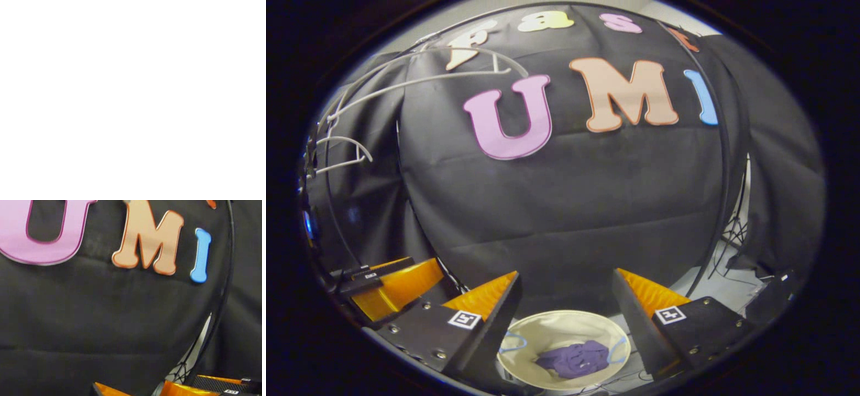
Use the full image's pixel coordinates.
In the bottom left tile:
**Depth check: is the spot at (x=34, y=234) in front of the spot at (x=197, y=245) from the camera's point of view? Reply YES or NO.**
YES.

**Farther one, the spot at (x=100, y=323) or the spot at (x=74, y=208)?**
The spot at (x=100, y=323).

**Give me the direct distance from the spot at (x=34, y=234) to the spot at (x=24, y=308). Use millimeters.**
229mm.

**What's the z-distance of the spot at (x=24, y=308) from the camera in millimeters?**
434mm.

**From the camera, how far is the spot at (x=51, y=249) in millimeters?**
442mm.

